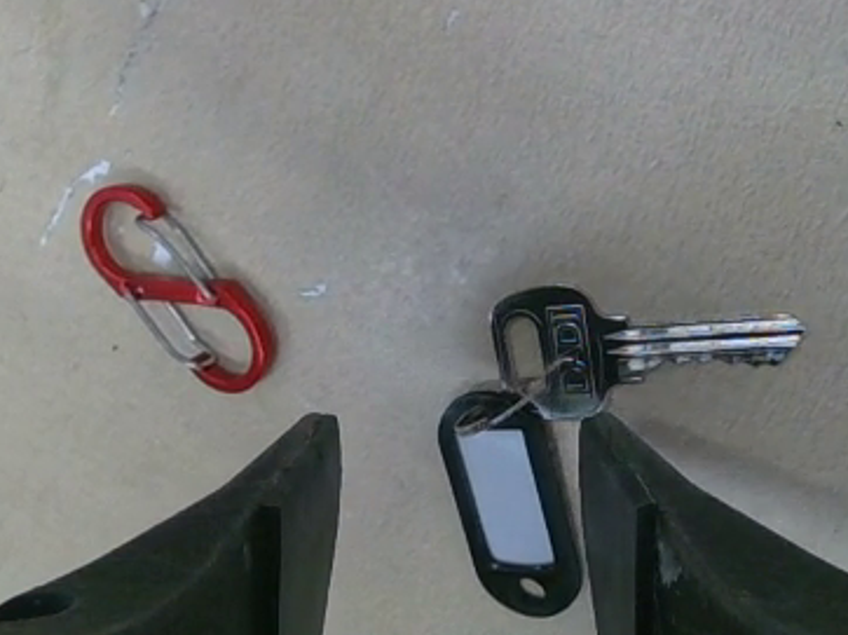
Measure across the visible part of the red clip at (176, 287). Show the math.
Actual size ≈ 5.1 cm
Edge pixels: (92, 198), (261, 377)
Size in pixels = √((261 − 92)² + (377 − 198)²) = 246 px
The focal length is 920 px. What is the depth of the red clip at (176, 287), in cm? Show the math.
Depth = focal length × actual size / size in pixels = 920 × 5.1 / 246 = 19.1 cm
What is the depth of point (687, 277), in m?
0.150
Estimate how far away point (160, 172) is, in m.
0.186
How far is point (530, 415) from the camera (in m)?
0.167
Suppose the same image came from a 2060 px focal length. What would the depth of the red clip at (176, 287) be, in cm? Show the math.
Depth = focal length × actual size / size in pixels = 2060 × 5.1 / 246 = 42.7 cm
